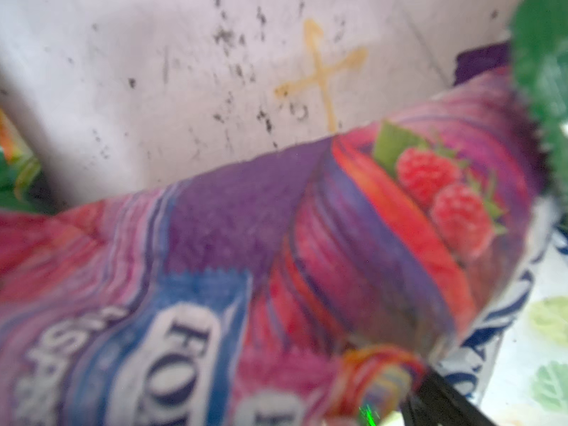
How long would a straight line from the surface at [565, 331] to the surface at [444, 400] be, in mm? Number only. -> 94
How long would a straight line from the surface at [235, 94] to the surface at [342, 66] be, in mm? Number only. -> 30
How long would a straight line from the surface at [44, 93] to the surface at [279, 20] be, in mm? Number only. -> 66
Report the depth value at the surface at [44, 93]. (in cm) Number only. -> 7
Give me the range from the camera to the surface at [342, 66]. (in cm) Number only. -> 7
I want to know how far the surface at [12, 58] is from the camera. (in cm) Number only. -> 6
